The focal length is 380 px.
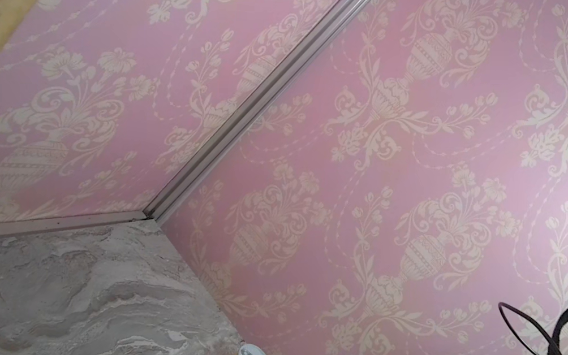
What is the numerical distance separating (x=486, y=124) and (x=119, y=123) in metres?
0.66

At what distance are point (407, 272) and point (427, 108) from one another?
32.5 centimetres

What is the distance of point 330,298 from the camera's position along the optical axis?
82.9cm

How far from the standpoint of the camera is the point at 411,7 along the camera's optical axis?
761mm

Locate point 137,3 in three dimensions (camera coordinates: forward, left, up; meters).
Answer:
(0.548, 0.176, 0.207)

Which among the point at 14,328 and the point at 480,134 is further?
the point at 480,134

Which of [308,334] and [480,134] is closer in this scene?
[480,134]

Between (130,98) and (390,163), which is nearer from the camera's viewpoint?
(130,98)

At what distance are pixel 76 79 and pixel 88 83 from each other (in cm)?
1.8

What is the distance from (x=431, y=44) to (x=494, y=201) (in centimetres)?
32.9

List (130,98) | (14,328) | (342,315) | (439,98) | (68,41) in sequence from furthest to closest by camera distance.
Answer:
(342,315) > (439,98) > (130,98) > (14,328) > (68,41)

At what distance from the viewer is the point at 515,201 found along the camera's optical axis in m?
0.67

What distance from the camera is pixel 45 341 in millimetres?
599

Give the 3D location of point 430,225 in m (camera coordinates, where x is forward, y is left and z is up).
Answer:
(0.740, -0.303, -0.094)

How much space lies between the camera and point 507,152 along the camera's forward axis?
2.220 feet

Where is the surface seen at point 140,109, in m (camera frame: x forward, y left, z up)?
(0.706, 0.223, 0.104)

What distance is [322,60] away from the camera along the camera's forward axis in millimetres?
841

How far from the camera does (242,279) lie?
915 mm

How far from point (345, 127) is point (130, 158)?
0.41m

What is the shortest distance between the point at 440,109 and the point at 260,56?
374 mm

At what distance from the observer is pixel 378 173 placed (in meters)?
0.79

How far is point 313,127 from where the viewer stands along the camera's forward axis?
2.783 ft

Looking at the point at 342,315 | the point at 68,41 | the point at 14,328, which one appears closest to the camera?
the point at 68,41
